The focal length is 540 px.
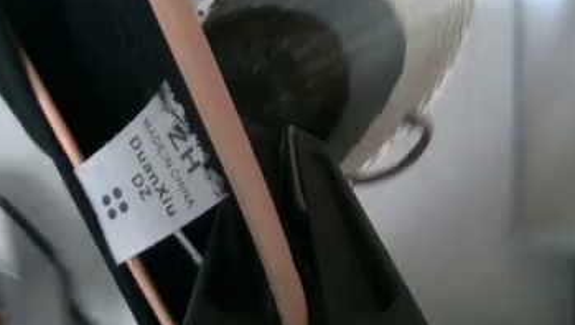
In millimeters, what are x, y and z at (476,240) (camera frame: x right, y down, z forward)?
(428, 177, 1269)

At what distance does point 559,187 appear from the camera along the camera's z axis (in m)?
1.227

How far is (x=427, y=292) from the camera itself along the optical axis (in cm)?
121.3

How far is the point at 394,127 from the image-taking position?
737mm

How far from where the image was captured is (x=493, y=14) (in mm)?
1359

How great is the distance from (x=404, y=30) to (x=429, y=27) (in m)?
0.054

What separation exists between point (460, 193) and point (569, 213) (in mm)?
220

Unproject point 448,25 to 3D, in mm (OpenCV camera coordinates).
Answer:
(233, -201, 808)

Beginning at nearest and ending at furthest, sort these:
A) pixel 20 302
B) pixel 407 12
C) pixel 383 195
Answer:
1. pixel 20 302
2. pixel 407 12
3. pixel 383 195

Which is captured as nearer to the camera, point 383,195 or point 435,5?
point 435,5

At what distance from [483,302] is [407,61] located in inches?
25.98

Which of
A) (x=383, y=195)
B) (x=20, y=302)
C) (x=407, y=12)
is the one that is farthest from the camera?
(x=383, y=195)

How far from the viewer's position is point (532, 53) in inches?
52.43

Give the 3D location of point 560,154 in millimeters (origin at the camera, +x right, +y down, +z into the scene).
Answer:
(598, -18, 1238)

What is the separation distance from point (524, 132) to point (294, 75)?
60.5 cm

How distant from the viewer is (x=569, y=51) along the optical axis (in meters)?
1.253

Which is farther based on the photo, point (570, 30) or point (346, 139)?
point (570, 30)

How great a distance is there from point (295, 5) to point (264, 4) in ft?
0.203

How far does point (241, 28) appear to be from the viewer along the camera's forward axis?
1.023 m

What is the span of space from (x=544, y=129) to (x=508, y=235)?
255 mm

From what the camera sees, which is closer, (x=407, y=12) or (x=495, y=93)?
(x=407, y=12)

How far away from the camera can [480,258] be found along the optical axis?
126.8 centimetres

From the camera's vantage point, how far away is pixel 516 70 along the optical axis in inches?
53.62
